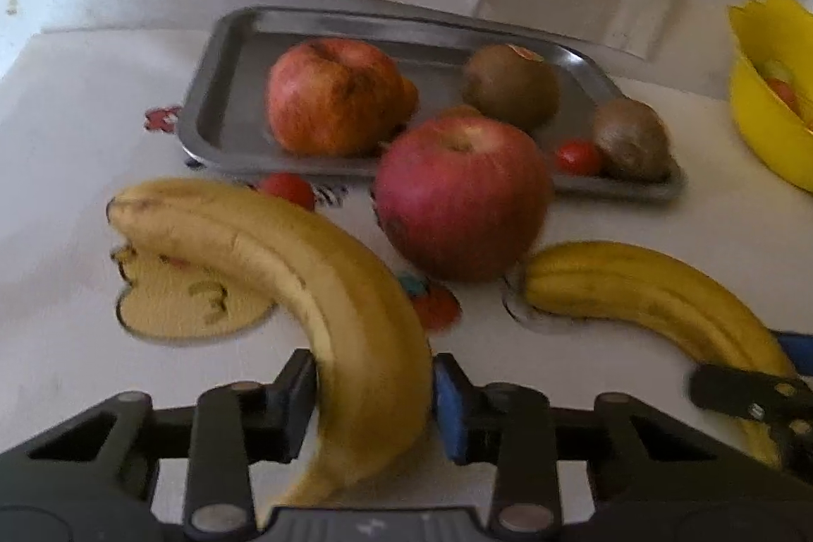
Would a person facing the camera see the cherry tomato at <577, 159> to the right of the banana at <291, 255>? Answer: no
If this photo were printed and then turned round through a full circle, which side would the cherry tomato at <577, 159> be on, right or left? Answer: right
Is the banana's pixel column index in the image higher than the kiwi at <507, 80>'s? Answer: no
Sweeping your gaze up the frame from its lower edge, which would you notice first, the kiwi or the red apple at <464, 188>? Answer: the red apple
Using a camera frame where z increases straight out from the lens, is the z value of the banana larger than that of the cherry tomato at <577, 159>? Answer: no
